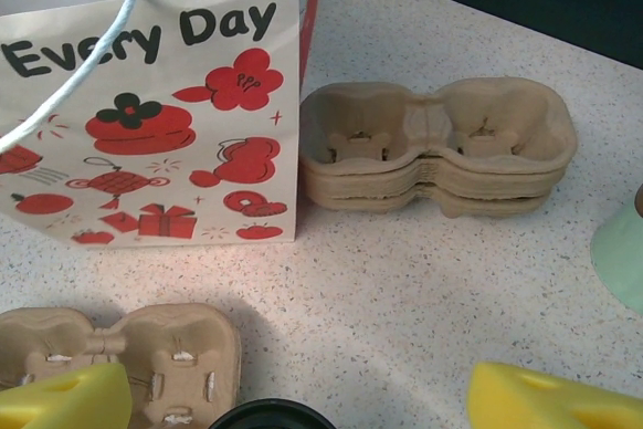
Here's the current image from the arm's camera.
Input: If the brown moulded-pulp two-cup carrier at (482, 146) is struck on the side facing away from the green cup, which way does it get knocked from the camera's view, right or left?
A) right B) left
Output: A
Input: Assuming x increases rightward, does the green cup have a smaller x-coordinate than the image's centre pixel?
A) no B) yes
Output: A
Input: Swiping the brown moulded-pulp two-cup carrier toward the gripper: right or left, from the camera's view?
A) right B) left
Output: B
